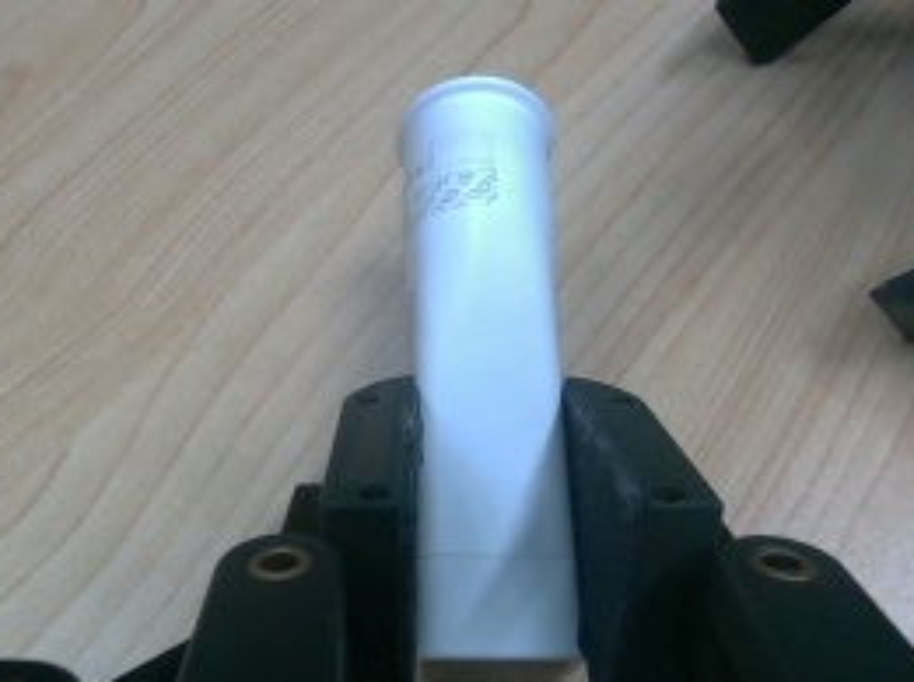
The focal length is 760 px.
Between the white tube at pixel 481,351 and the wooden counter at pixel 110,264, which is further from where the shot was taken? the wooden counter
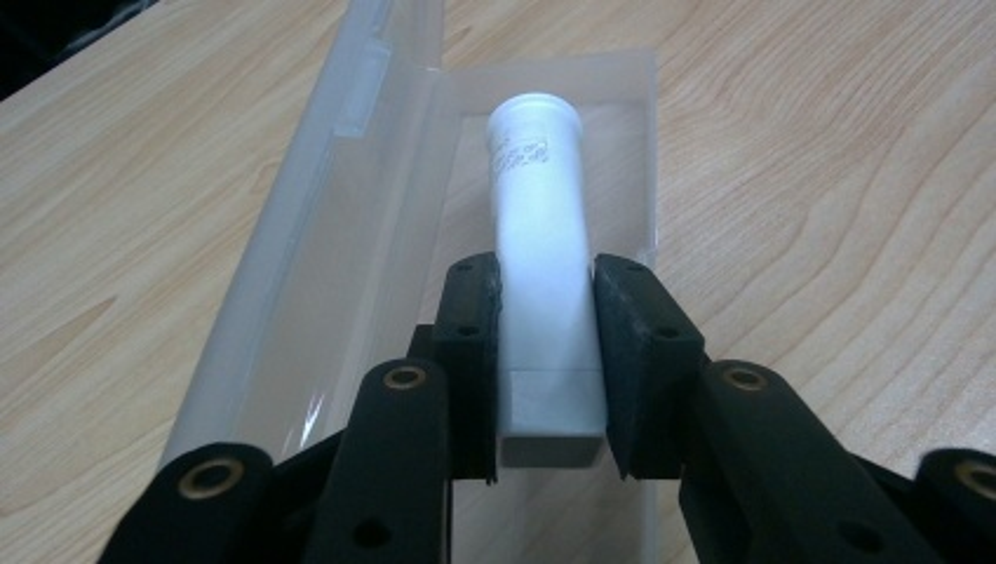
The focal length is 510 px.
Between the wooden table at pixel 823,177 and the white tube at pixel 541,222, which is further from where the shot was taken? the wooden table
